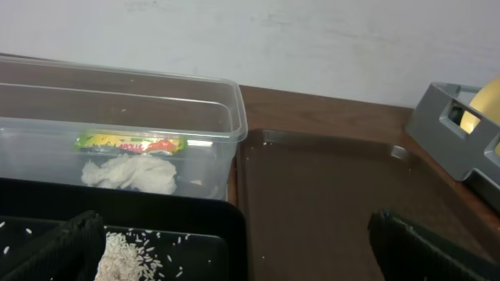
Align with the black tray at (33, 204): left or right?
left
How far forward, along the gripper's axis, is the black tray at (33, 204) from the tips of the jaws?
0.132 m
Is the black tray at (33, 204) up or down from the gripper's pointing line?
down
